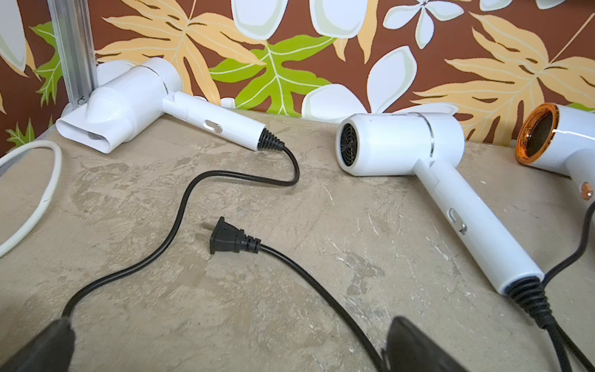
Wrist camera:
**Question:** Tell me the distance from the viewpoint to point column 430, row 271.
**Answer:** 30.3 cm, roughly.

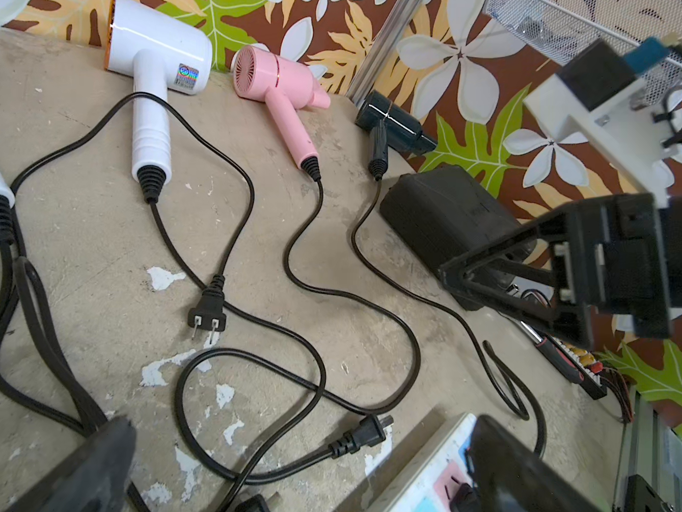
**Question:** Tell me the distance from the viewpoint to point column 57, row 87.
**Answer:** 31.2 cm, roughly.

